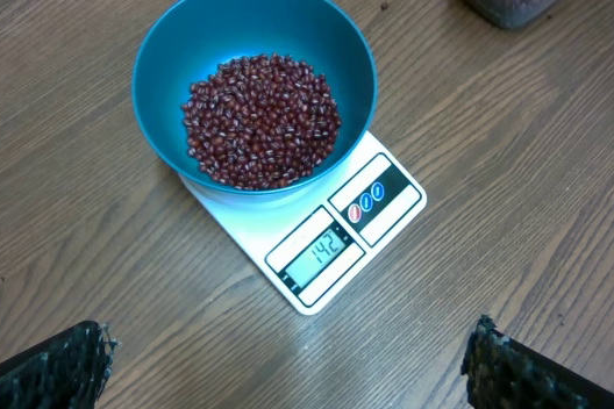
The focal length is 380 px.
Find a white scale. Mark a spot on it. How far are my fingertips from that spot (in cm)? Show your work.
Where the fingertips would meet: pixel (288, 343), depth ≈ 9.5 cm
White scale: pixel (311, 231), depth ≈ 31.2 cm
Forward = object depth - fingertip depth = 31.2 - 9.5 = 21.7 cm
Right of the fingertips ≈ 1.7 cm
Down from the fingertips ≈ -1.6 cm
Distance = √(forward² + right² + down²) = √(21.7² + 1.7² + (-1.6)²) = 21.8 cm
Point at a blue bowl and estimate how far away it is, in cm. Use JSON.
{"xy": [208, 30], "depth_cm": 29.8}
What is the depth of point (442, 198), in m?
0.35
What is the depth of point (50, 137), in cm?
34.8
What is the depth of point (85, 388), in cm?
8.8
